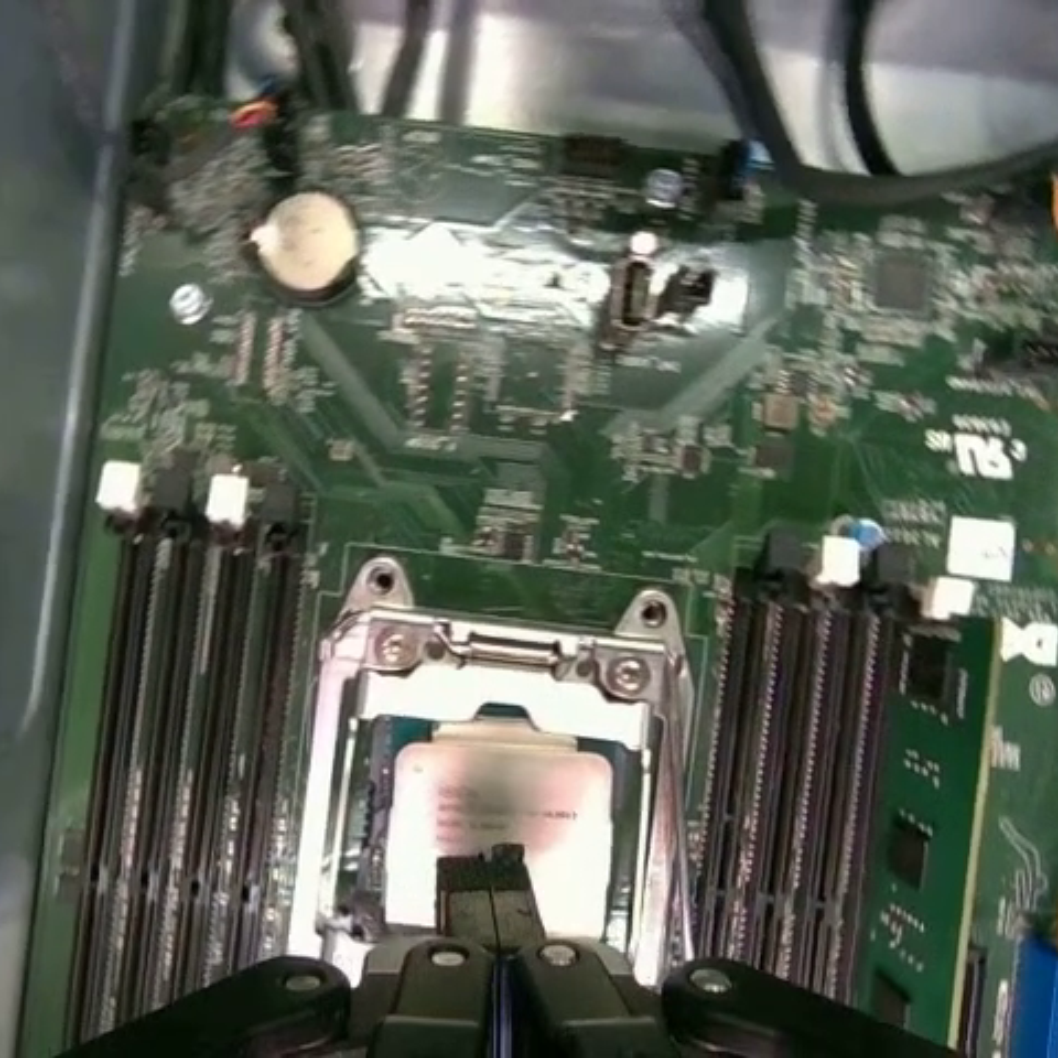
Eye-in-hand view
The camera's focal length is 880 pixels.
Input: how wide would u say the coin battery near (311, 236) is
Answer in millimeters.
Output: 22 millimeters
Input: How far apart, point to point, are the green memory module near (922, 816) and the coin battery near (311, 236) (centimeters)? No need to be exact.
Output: 16 centimeters
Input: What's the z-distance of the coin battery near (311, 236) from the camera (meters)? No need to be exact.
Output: 0.18 meters
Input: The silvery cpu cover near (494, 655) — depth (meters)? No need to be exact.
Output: 0.17 meters
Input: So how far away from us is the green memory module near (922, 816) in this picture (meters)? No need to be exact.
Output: 0.16 meters
